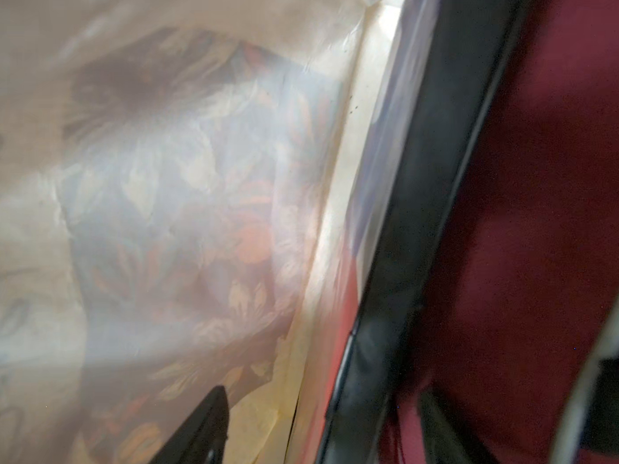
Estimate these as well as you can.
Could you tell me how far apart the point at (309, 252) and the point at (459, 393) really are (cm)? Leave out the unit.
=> 16.0
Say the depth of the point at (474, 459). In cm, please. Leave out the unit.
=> 6.1
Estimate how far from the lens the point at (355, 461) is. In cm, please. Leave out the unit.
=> 9.3
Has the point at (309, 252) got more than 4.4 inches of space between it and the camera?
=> Yes
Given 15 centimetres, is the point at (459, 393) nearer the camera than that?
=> Yes
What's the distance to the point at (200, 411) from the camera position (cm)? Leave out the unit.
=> 8.3
